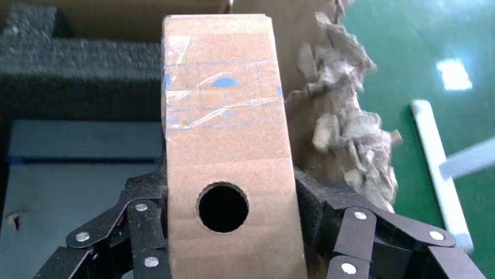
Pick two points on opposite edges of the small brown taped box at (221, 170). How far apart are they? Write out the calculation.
Physical size ≈ 4.8 cm
Endpoints: (168, 178), (291, 161)
Size in pixels = √((291 − 168)² + (178 − 161)²) = 124 px
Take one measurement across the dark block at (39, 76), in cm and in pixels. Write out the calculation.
Physical size ≈ 10.6 cm
Endpoints: (24, 5), (49, 118)
Size in pixels = √((49 − 24)² + (118 − 5)²) = 116 px
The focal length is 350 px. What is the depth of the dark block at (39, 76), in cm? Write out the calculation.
Depth = focal length × physical size / size in pixels = 350 × 10.6 / 116 = 32.0 cm
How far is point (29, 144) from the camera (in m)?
0.346
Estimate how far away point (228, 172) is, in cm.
13.0
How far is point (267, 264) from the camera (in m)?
0.121
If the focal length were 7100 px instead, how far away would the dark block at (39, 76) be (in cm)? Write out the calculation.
Depth = focal length × physical size / size in pixels = 7100 × 10.6 / 116 = 648.8 cm
